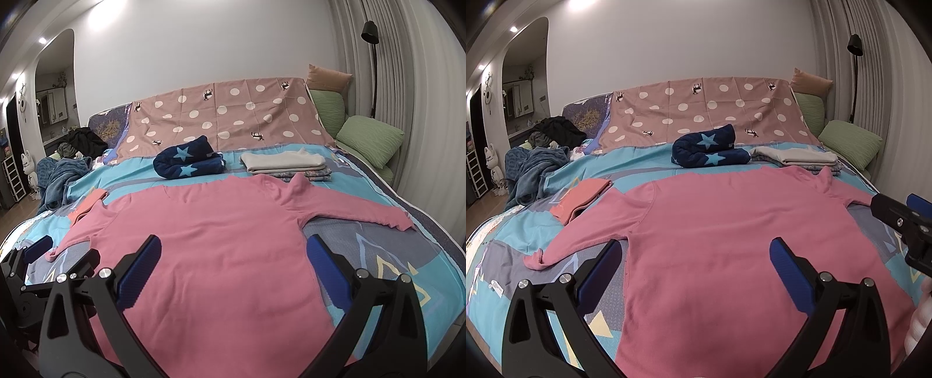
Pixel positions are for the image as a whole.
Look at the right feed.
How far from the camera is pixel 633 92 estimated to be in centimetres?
117.5

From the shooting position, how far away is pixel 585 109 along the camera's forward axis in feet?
3.769

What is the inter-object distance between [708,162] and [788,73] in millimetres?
1418

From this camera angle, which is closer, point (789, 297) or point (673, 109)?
point (789, 297)

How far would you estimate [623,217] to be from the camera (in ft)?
0.966

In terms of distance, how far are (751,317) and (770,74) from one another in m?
1.642

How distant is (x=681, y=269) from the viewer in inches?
7.96

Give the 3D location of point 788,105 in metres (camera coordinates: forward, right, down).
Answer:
(1.134, 0.697, -0.638)

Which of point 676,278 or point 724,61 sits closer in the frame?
point 676,278

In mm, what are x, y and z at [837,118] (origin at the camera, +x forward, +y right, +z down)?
(1142, 1243, -631)

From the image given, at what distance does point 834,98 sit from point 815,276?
1.787 m

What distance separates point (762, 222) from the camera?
271 millimetres

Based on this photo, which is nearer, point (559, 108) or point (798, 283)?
point (798, 283)

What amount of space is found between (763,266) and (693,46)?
5.053 feet

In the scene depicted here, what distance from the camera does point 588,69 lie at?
1.111 metres

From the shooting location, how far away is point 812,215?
270 millimetres

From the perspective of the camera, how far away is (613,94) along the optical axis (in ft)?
3.850
